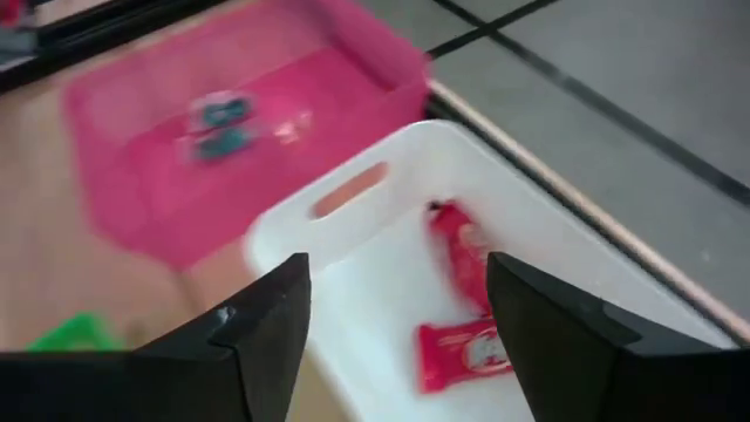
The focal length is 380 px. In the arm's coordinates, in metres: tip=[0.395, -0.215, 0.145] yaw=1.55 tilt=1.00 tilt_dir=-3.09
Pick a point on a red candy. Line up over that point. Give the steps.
Red candy: at (462, 351)
Where the gripper would land: (418, 383)
Offset right in the image ≈ 0.027 m
Offset up in the image ≈ 0.016 m
Image right, in the arm's axes = (cos(yaw), sin(yaw)) = (cos(1.55), sin(1.55)) = (0.021, 1.000)
Image up, in the arm's axes = (-sin(yaw), cos(yaw)) = (-1.000, 0.021)
Move = offset right * image right + offset up * image up = 0.027 * (0.021, 1.000) + 0.016 * (-1.000, 0.021) = (-0.015, 0.027) m
Target = tip + move = (0.395, -0.215) + (-0.015, 0.027) = (0.380, -0.188) m
Length of the move = sqrt((-0.015)^2 + 0.027^2) = 0.031 m
Lined up to begin with (within 0.02 m)? 0.031 >= 0.02, so no
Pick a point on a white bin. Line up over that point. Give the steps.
White bin: at (381, 293)
Where the gripper would land: (418, 383)
Offset right in the image ≈ -0.020 m
Offset up in the image ≈ 0.058 m
Image right, in the arm's axes = (cos(yaw), sin(yaw)) = (cos(1.55), sin(1.55)) = (0.021, 1.000)
Image up, in the arm's axes = (-sin(yaw), cos(yaw)) = (-1.000, 0.021)
Move = offset right * image right + offset up * image up = -0.020 * (0.021, 1.000) + 0.058 * (-1.000, 0.021) = (-0.058, -0.019) m
Target = tip + move = (0.395, -0.215) + (-0.058, -0.019) = (0.337, -0.234) m
Length of the move = sqrt((-0.058)^2 + (-0.019)^2) = 0.061 m
Lined up to begin with (within 0.02 m)? 0.061 >= 0.02, so no
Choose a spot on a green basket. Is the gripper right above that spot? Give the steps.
Green basket: at (82, 334)
Where the gripper would land: (418, 383)
Offset right in the image ≈ -0.183 m
Offset up in the image ≈ 0.019 m
Image right, in the arm's axes = (cos(yaw), sin(yaw)) = (cos(1.55), sin(1.55)) = (0.021, 1.000)
Image up, in the arm's axes = (-sin(yaw), cos(yaw)) = (-1.000, 0.021)
Move = offset right * image right + offset up * image up = -0.183 * (0.021, 1.000) + 0.019 * (-1.000, 0.021) = (-0.023, -0.183) m
Target = tip + move = (0.395, -0.215) + (-0.023, -0.183) = (0.372, -0.398) m
Length of the move = sqrt((-0.023)^2 + (-0.183)^2) = 0.184 m
Lined up (within 0.02 m)? 0.184 >= 0.02, so no
